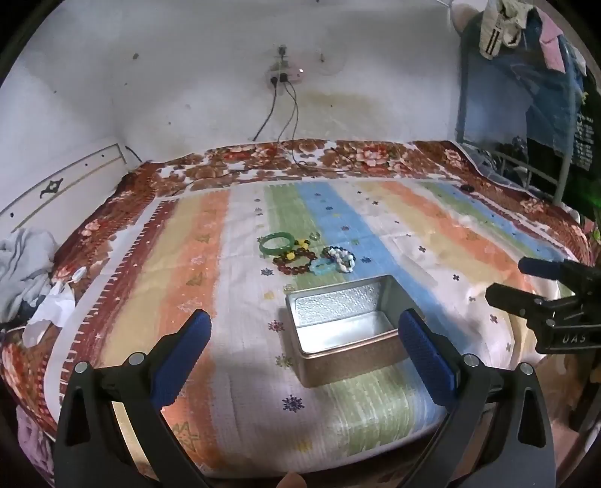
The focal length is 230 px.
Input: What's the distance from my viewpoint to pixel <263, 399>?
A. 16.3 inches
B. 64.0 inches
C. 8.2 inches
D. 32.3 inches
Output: C
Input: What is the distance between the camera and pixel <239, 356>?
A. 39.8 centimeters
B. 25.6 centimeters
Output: B
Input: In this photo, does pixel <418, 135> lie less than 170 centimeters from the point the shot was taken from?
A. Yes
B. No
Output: A
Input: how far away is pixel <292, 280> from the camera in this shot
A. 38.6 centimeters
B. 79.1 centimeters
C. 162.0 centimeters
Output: A
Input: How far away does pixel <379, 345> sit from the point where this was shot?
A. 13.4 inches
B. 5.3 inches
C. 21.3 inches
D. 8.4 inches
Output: D
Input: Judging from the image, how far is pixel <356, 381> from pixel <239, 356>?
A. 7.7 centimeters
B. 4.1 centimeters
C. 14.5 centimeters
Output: C
